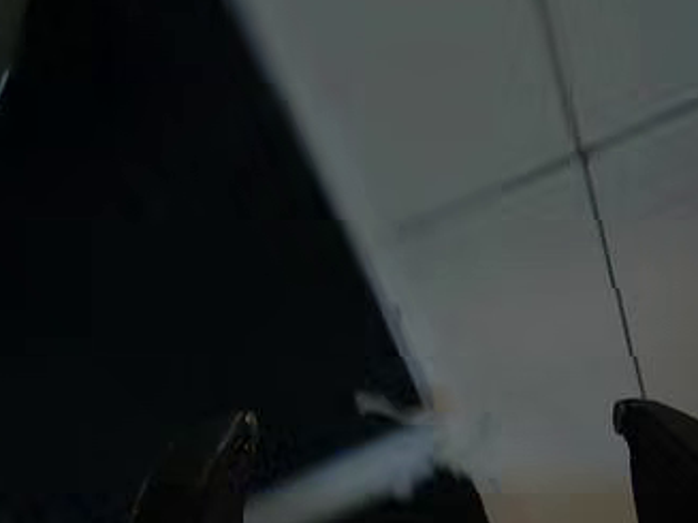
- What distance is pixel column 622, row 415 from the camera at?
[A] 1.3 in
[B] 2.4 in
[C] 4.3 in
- C
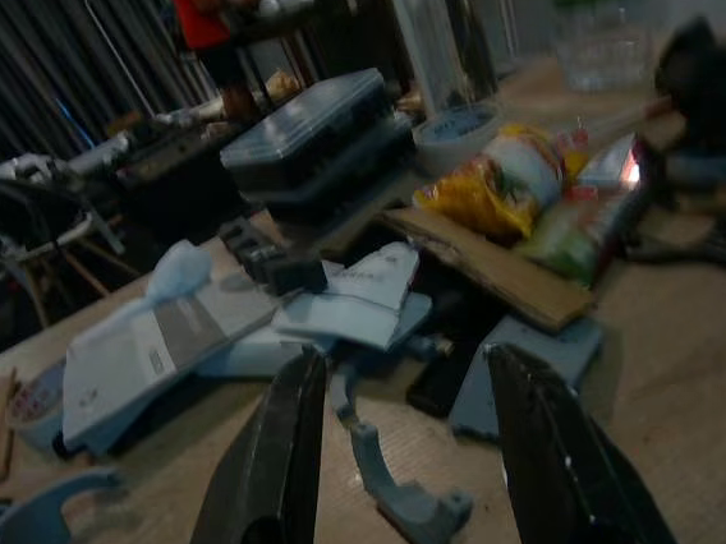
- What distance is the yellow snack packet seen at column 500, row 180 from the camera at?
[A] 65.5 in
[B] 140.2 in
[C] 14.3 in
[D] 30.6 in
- C
